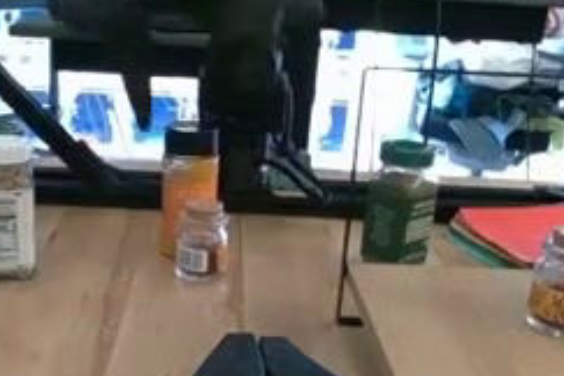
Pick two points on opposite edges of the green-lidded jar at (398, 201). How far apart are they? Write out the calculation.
True size ≈ 5.1 cm
Edge pixels: (369, 198), (434, 206)
Size in pixels = √((434 - 369)² + (206 - 198)²) = 65 px
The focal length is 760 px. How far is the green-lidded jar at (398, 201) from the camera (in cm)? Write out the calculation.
Depth = focal length × true size / size in pixels = 760 × 5.1 / 65 = 59.6 cm
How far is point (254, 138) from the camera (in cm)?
75.5
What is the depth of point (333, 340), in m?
0.515
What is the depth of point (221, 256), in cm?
61.2
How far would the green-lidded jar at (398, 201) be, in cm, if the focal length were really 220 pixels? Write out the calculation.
Depth = focal length × true size / size in pixels = 220 × 5.1 / 65 = 17.3 cm
